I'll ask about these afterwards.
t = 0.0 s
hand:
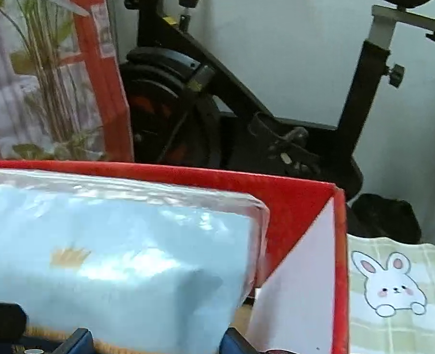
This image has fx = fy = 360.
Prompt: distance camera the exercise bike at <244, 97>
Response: Along the camera's viewing axis, the exercise bike at <244, 97> is 0.928 m out.

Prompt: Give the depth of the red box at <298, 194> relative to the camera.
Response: The distance between the camera and the red box at <298, 194> comes out to 0.235 m.

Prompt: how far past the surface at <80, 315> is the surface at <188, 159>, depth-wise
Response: Depth-wise, the surface at <188, 159> exceeds the surface at <80, 315> by 0.973 m.

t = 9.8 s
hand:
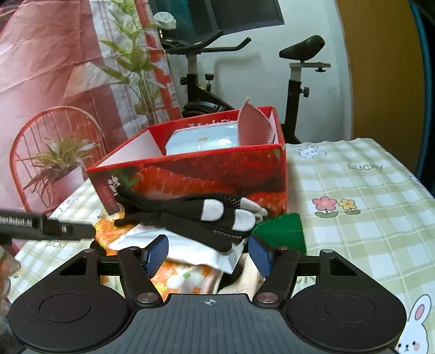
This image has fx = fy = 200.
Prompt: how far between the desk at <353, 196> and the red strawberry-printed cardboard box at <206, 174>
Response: Between the desk at <353, 196> and the red strawberry-printed cardboard box at <206, 174>, the distance is 0.249 m.

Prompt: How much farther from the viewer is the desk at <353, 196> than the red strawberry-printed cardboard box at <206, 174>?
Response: Along the viewing axis, the desk at <353, 196> lies beyond the red strawberry-printed cardboard box at <206, 174> by 0.037 m.

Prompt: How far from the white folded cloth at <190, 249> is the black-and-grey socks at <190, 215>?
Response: The segment joining the black-and-grey socks at <190, 215> and the white folded cloth at <190, 249> has a length of 0.051 m.

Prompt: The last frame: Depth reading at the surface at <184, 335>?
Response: The camera sees the surface at <184, 335> at a depth of 0.042 m.

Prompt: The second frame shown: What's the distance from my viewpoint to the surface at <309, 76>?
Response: From the lens, the surface at <309, 76> is about 0.969 m away.

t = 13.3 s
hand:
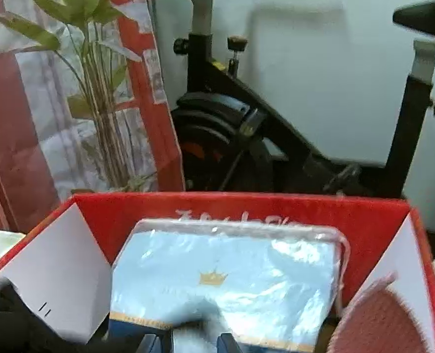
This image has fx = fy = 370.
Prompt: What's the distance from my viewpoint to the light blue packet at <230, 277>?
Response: The light blue packet at <230, 277> has a depth from the camera of 0.254 m.

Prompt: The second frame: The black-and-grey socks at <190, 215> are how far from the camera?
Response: The black-and-grey socks at <190, 215> have a depth from the camera of 0.237 m.

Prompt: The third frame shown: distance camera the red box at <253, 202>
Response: Measured from the camera, the red box at <253, 202> is 0.288 m away.

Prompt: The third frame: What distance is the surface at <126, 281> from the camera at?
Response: Measured from the camera, the surface at <126, 281> is 0.272 m away.

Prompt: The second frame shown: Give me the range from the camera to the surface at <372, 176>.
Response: From where the picture was taken, the surface at <372, 176> is about 0.301 m away.

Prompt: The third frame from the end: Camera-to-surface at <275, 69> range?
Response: From the lens, the surface at <275, 69> is about 1.121 m away.

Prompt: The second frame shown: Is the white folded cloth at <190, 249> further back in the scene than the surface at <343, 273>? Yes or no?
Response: yes

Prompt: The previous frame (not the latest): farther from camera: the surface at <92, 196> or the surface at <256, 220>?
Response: Looking at the surface at <92, 196> and the surface at <256, 220>, the one further back is the surface at <92, 196>.

